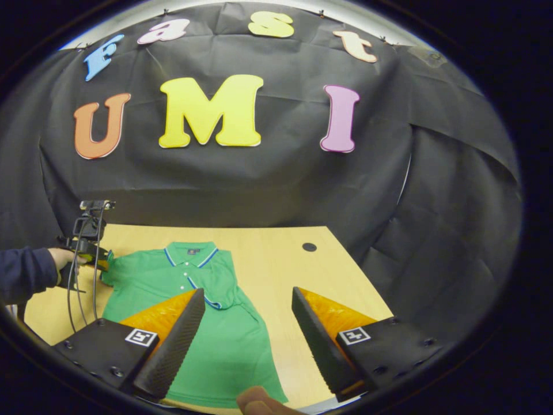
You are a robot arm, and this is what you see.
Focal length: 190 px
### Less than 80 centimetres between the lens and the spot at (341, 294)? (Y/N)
Y

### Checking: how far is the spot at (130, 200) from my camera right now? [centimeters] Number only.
56.1

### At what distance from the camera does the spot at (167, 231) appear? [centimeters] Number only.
63.7

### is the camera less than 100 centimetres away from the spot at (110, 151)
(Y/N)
Y

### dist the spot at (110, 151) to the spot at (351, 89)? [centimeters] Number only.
98.6

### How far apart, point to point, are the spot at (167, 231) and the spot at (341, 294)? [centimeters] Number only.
67.0

